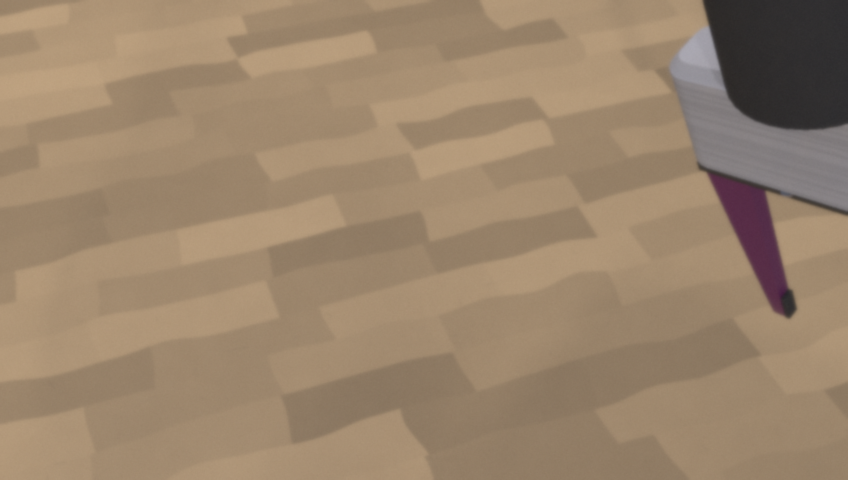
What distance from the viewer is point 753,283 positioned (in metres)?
0.70

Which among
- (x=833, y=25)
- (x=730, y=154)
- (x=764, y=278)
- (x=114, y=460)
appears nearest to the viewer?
(x=833, y=25)

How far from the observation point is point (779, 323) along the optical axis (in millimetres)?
673

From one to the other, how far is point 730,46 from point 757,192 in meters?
0.12

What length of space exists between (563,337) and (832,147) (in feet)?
0.99

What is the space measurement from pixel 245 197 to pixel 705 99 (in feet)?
1.37

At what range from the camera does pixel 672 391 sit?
2.078 ft

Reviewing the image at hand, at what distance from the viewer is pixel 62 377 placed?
2.101 feet

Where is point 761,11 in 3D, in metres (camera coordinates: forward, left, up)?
(0.333, -0.103, 0.070)

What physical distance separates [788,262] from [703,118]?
324mm

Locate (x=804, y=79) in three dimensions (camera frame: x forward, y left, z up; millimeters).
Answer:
(346, -121, 51)

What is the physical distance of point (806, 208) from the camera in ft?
2.47

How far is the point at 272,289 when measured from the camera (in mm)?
694

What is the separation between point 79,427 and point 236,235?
174 millimetres

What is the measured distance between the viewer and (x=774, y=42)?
34.0cm

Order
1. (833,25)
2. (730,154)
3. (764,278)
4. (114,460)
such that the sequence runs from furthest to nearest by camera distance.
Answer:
(114,460) → (764,278) → (730,154) → (833,25)

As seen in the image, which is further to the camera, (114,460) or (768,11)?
(114,460)

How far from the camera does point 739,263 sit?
713 mm

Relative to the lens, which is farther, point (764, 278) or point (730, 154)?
point (764, 278)

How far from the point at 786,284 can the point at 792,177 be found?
10.9cm

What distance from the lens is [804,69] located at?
1.126 feet

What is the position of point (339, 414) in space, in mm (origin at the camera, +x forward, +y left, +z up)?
(621, 48, -99)

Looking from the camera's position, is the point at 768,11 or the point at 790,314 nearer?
the point at 768,11
